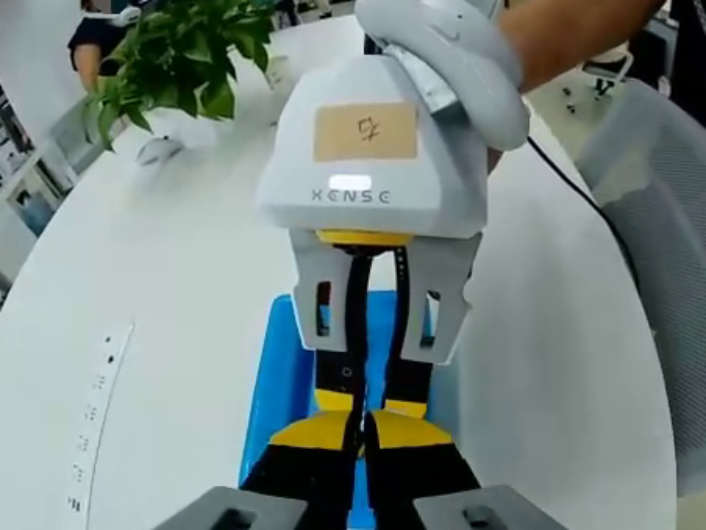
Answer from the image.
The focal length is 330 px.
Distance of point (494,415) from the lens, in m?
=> roughly 0.219 m
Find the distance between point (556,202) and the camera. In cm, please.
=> roughly 33.4 cm
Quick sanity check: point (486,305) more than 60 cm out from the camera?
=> no
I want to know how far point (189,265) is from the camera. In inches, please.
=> roughly 15.1 in
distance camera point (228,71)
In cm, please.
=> roughly 45.8 cm
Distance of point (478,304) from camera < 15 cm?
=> no
